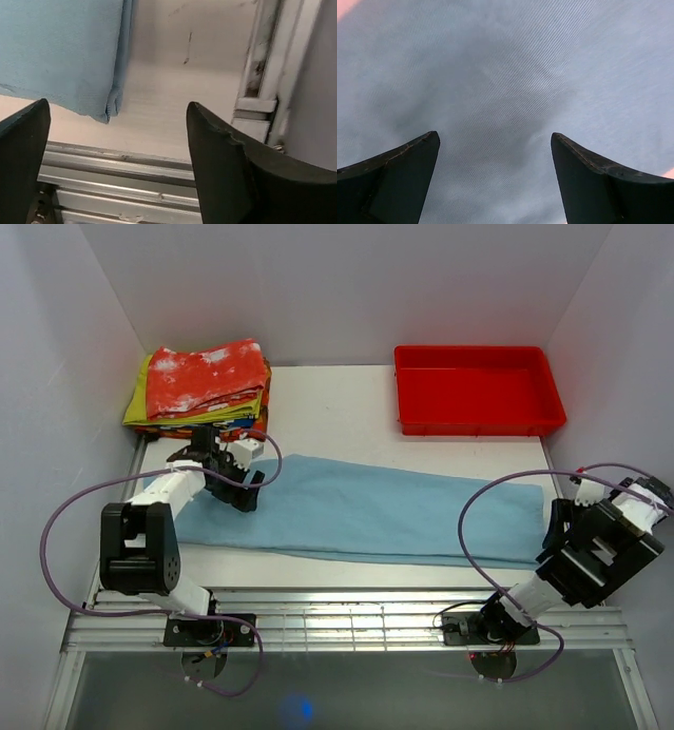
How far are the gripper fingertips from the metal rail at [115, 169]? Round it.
Looks like 11 cm.
